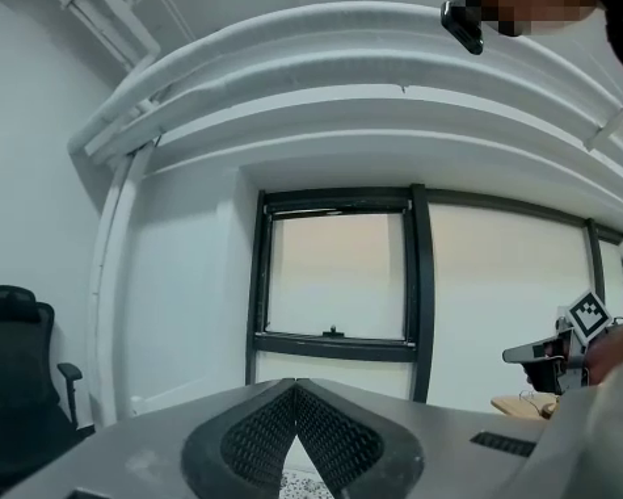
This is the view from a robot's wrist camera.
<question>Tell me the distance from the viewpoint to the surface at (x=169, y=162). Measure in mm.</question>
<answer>1057mm</answer>
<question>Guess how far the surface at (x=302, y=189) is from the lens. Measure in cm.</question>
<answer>115.8cm</answer>
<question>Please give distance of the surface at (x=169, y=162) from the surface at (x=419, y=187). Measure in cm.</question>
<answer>148.0cm</answer>
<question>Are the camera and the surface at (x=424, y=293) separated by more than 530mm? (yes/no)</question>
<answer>Yes</answer>
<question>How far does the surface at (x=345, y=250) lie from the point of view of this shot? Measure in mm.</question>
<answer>1086mm</answer>
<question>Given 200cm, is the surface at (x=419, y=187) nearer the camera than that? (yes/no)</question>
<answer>Yes</answer>
